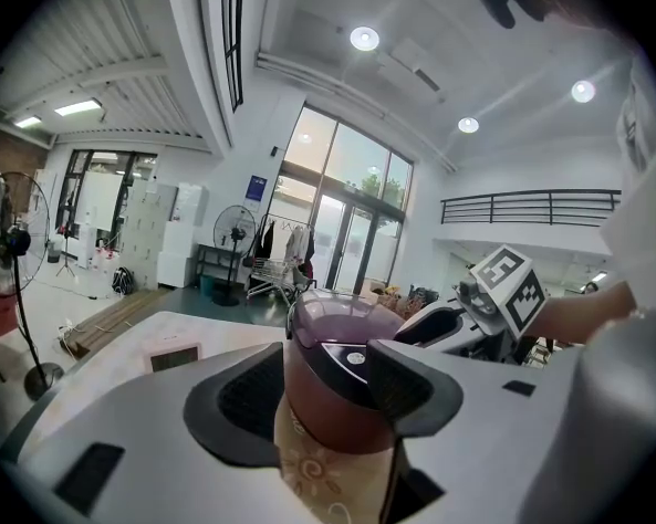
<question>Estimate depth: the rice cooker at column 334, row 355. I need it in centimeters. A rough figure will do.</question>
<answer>Somewhere near 20 centimeters.</answer>
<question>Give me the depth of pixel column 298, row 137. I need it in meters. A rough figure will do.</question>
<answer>The camera is 3.17 meters from pixel column 298, row 137.</answer>
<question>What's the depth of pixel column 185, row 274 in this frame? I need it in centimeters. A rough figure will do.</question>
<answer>Estimated at 217 centimeters.</answer>
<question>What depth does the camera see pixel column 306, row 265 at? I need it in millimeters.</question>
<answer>It's about 3184 millimeters away.</answer>
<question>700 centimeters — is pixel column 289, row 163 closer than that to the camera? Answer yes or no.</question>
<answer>Yes.</answer>
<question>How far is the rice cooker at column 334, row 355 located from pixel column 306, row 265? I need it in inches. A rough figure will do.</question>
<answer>Just about 119 inches.</answer>
